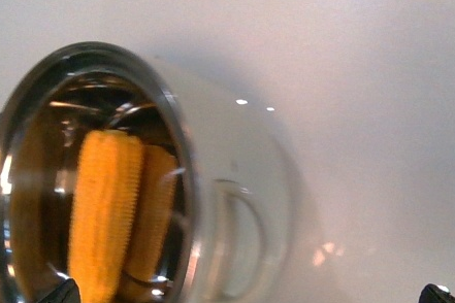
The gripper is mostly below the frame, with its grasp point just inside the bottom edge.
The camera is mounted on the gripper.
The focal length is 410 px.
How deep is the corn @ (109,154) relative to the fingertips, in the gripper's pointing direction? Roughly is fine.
Something like 20cm.

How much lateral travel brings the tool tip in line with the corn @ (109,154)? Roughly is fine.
9cm left, roughly.

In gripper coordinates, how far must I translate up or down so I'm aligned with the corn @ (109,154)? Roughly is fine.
Shift 5cm down.

